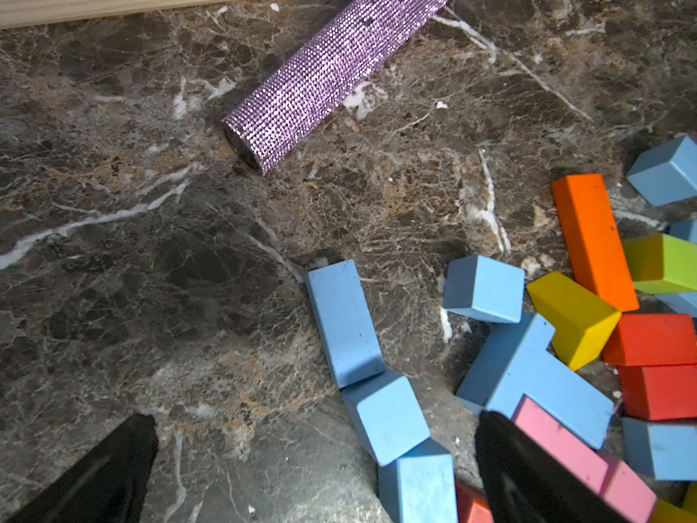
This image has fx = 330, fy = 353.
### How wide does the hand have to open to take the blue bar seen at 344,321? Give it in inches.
1.2in

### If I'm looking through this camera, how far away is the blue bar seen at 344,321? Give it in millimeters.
181mm

